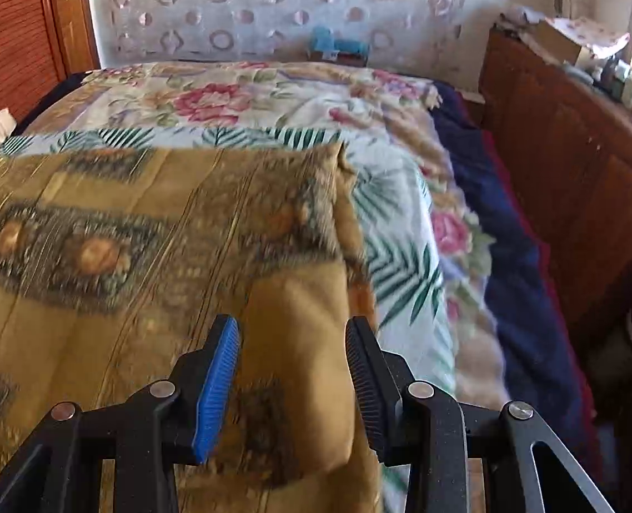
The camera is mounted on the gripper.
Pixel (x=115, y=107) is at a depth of 95.3cm.
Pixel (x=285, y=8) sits 152.0cm from the camera.
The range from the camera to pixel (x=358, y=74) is 119.5cm.
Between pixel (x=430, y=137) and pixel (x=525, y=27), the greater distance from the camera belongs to pixel (x=525, y=27).
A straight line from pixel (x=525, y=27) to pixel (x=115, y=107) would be 184.7cm long.
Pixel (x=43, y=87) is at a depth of 83.8cm.
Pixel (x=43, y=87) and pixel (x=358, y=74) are 117.0cm apart.
